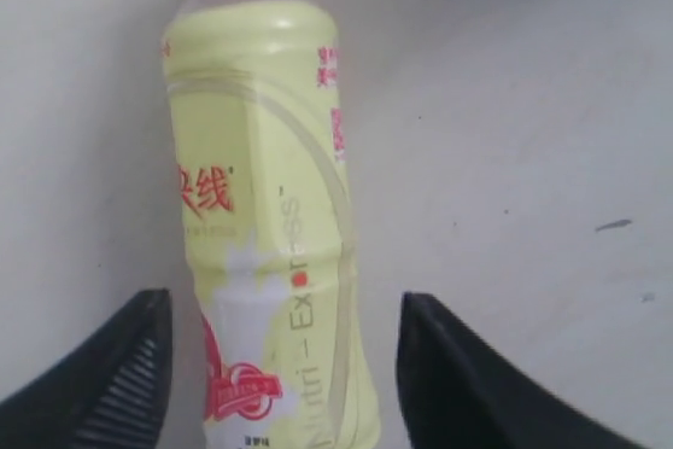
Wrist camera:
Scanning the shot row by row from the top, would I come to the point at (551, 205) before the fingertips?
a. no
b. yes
b
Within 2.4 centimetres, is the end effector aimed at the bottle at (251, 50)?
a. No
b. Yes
a
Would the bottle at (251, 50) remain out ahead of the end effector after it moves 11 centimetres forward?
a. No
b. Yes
a
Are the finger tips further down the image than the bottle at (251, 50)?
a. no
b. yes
b
